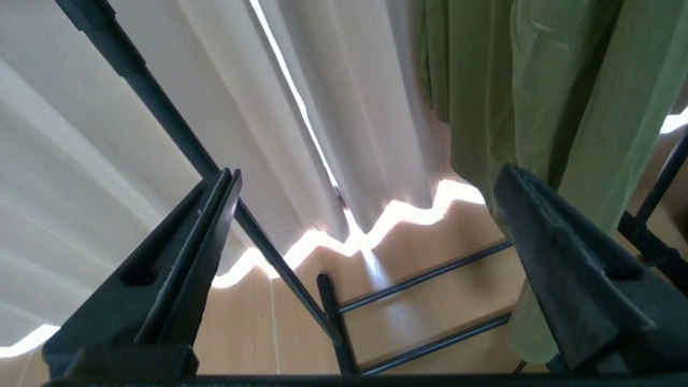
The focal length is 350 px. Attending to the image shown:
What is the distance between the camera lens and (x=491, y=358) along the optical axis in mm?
713

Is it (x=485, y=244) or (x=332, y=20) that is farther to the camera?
(x=485, y=244)

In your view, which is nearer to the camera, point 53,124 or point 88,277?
point 53,124

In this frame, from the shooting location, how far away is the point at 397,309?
32.51 inches

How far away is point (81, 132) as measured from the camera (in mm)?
567

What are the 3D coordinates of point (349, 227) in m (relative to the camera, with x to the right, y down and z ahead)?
(0.025, 0.091, 0.948)

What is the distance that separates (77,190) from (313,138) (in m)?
0.446

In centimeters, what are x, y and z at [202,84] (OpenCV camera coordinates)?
(-22.2, -17.6, 56.3)

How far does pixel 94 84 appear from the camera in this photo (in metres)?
0.517

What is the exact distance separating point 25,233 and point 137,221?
0.206m

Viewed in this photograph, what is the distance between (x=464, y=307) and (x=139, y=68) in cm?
75.5

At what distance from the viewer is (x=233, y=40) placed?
514 millimetres

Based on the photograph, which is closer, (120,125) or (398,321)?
(120,125)

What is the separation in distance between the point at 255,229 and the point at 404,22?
1.311ft

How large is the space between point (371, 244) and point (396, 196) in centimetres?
14.9

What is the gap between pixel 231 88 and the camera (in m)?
0.572

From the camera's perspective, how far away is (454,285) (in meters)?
0.821

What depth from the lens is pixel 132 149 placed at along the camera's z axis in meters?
0.608

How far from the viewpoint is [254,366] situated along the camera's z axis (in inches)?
32.82

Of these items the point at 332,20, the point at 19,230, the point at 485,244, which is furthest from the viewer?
the point at 485,244

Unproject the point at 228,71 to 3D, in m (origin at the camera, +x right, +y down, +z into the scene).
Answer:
(-0.176, -0.192, 0.549)

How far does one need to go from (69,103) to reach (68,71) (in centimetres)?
5.6

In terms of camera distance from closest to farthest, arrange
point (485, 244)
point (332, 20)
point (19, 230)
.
point (332, 20)
point (19, 230)
point (485, 244)
